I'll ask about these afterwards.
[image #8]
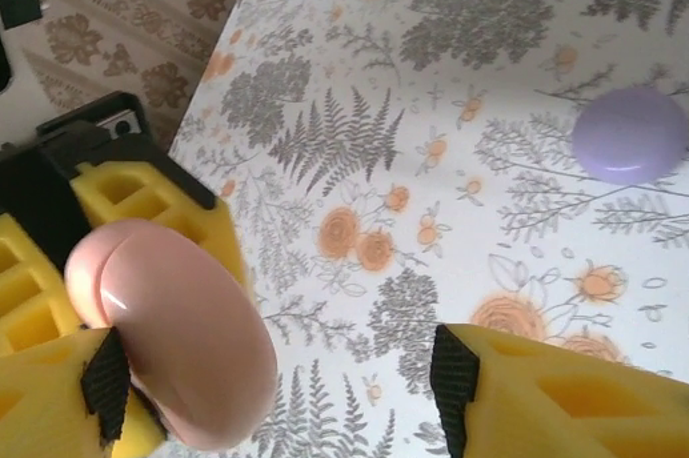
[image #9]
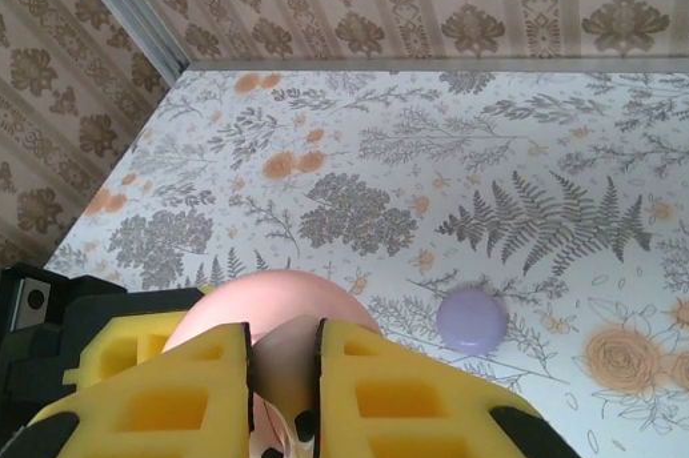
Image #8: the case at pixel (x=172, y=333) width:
2.4 cm.
